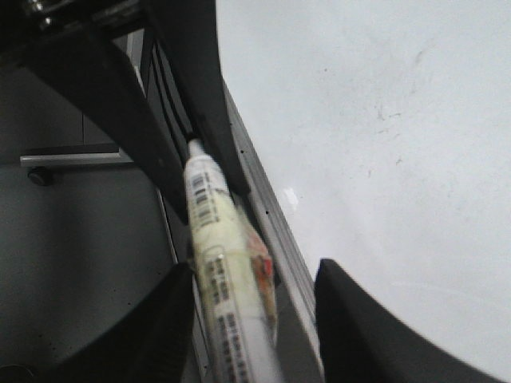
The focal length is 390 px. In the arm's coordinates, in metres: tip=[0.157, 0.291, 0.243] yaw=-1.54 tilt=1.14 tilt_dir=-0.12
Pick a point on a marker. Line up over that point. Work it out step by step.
Marker: pixel (219, 264)
Going straight down, the gripper lands at: (260, 289)
Gap right in the picture ≈ -0.017 m
Gap up in the picture ≈ -0.006 m (as if seen from straight overhead; perspective puts the point's pixel above the landing spot)
Picture right, in the arm's axes = (cos(yaw), sin(yaw)) = (cos(-1.54), sin(-1.54)) = (0.031, -1.000)
Picture up, in the arm's axes = (-sin(yaw), cos(yaw)) = (1.000, 0.031)
Move = gap right × picture right + gap up × picture up = -0.017 × (0.031, -1.000) + (-0.006) × (1.000, 0.031) = (-0.007, 0.017) m
Target = tip + move = (0.157, 0.291) + (-0.007, 0.017) = (0.150, 0.308) m
Distance to move = √((-0.007)² + 0.017²) = 0.018 m
Lined up before the move (within 0.02 m)? 0.018 < 0.02, so yes
